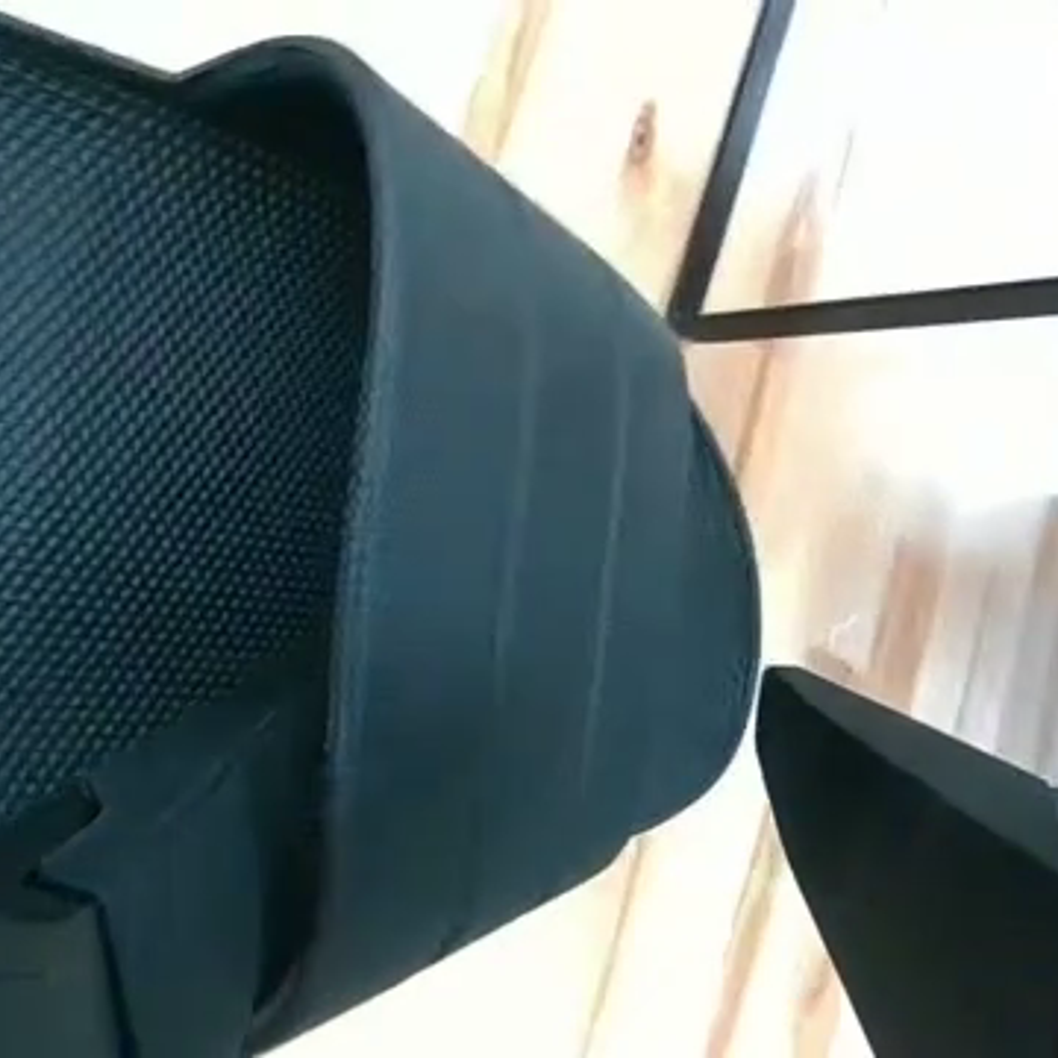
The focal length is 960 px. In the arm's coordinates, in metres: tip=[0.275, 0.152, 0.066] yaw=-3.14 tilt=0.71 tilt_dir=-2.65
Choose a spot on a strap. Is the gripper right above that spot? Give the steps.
Strap: pixel (530, 530)
Where the gripper would land: (511, 697)
Gap right in the picture ~ 0.004 m
Gap up in the picture ~ 0.020 m
Picture right, in the arm's axes = (cos(yaw), sin(yaw)) = (cos(-3.14), sin(-3.14)) = (-1.000, -0.002)
Picture up, in the arm's axes = (-sin(yaw), cos(yaw)) = (0.002, -1.000)
Move = gap right * picture right + gap up * picture up = 0.004 * (-1.000, -0.002) + 0.020 * (0.002, -1.000) = (-0.004, -0.020) m
Goal = tip + move = (0.275, 0.152) + (-0.004, -0.020) = (0.271, 0.132) m
Distance to move = sqrt((-0.004)**2 + (-0.020)**2) = 0.02040 m
Lined up (within 0.02 m)? 0.02040 >= 0.02, so no
